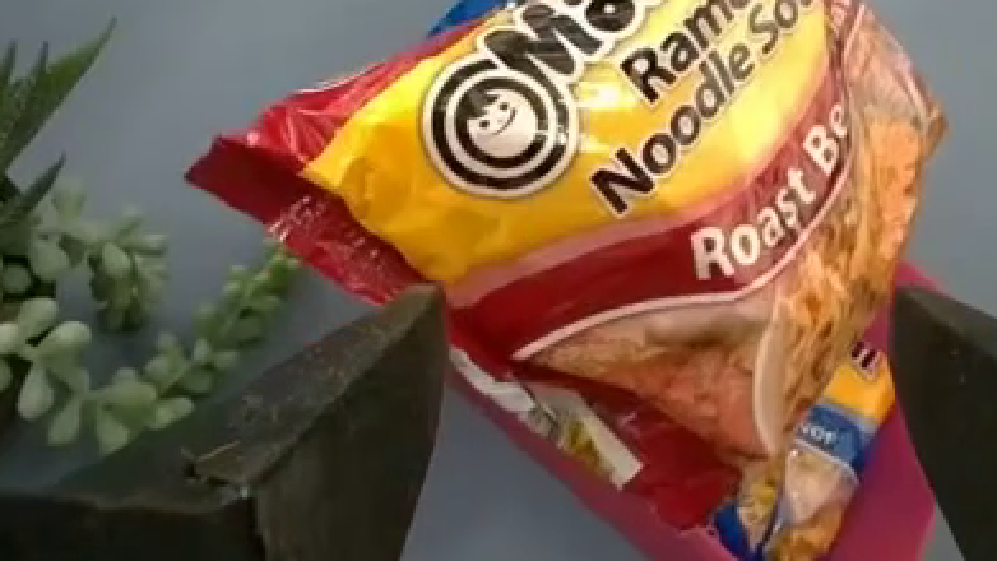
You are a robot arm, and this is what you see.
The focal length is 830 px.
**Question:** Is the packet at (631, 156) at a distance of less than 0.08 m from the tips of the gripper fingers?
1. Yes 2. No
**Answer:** 1

